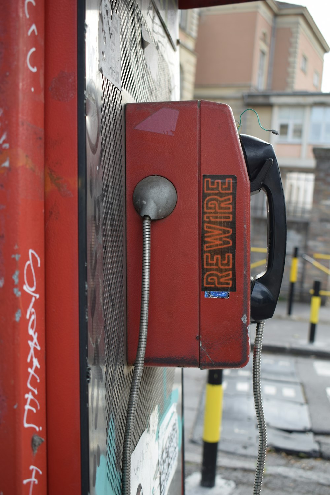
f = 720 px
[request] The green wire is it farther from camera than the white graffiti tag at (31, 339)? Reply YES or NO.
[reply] YES
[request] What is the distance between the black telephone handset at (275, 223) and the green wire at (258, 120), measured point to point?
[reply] About 13.4 cm
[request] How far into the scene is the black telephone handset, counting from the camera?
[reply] About 91.8 cm
